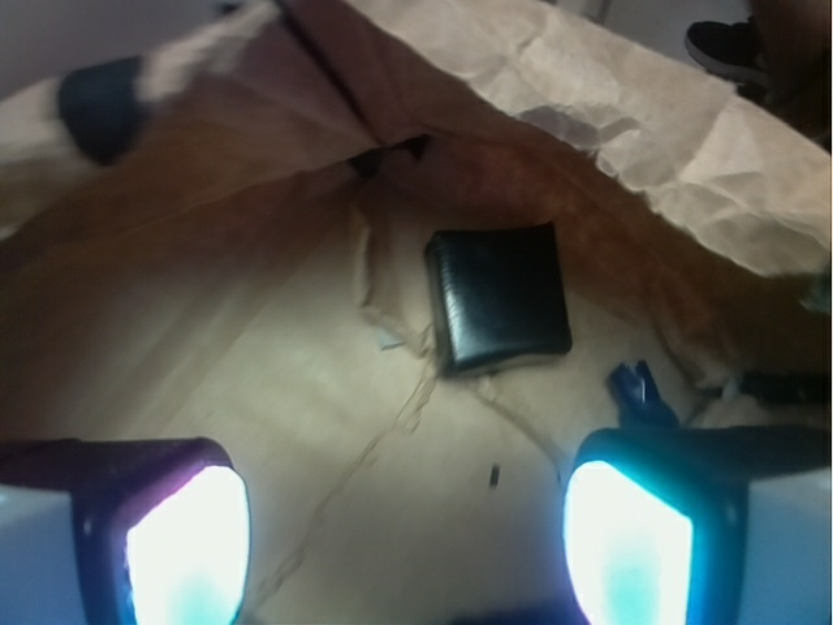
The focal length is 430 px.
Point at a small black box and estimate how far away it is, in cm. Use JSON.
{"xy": [499, 305], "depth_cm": 13.6}
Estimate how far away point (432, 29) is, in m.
0.060
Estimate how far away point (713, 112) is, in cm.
6.3
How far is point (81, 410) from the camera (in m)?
0.140
